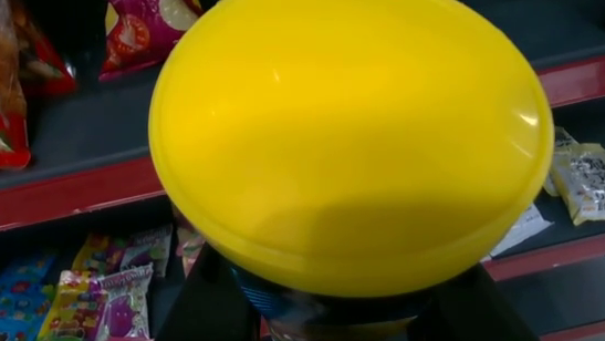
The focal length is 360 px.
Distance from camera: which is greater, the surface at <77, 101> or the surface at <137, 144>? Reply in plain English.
Between the surface at <77, 101> and the surface at <137, 144>, the one lying at greater depth is the surface at <77, 101>.

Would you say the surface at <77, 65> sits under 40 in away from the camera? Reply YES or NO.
YES

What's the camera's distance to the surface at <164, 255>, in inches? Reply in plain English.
From where the picture was taken, the surface at <164, 255> is about 28.7 in away.

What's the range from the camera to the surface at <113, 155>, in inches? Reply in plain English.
The distance from the camera to the surface at <113, 155> is 13.3 in.

